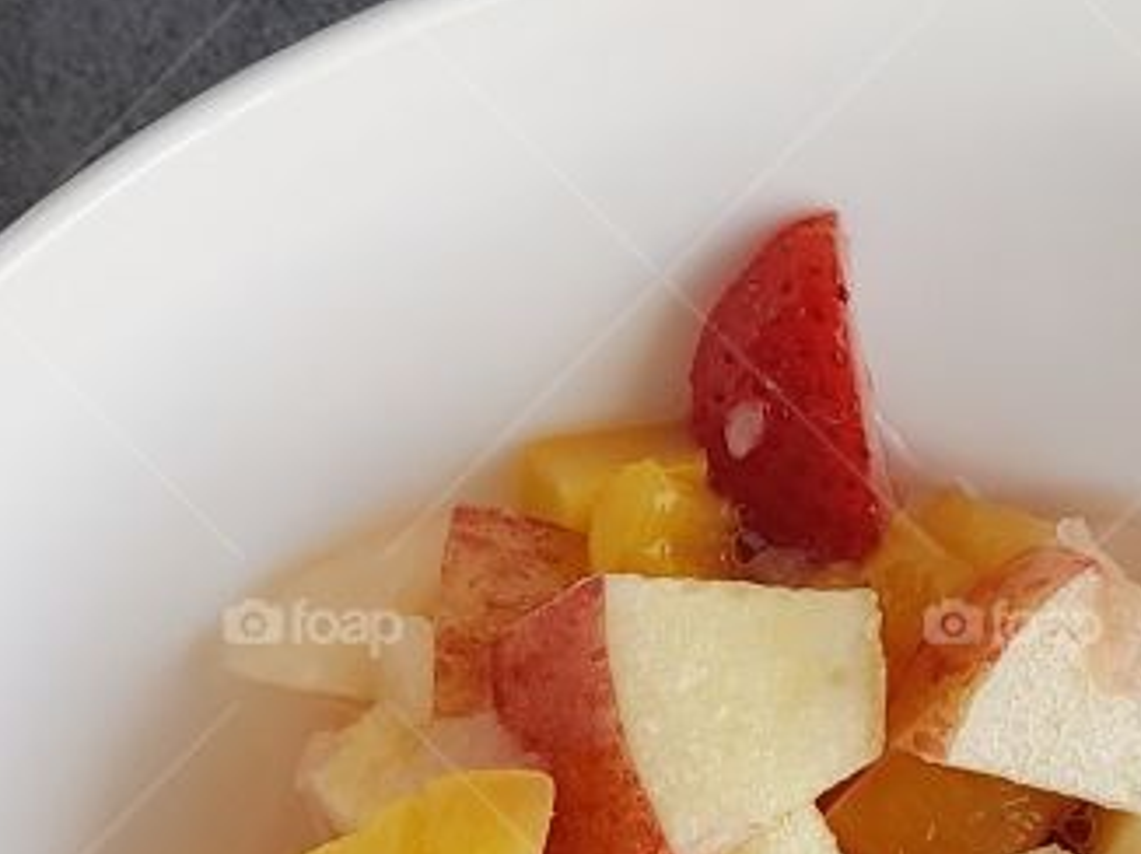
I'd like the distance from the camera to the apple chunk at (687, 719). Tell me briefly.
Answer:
27 cm or so.
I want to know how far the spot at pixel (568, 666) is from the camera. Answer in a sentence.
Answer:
That's 27 cm.
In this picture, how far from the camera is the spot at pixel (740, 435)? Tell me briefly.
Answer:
Around 28 cm.
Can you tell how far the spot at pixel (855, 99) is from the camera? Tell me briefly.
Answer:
Around 28 cm.
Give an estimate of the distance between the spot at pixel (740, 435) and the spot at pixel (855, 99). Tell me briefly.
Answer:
Around 2 cm.
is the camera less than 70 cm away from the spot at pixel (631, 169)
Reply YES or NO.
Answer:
YES
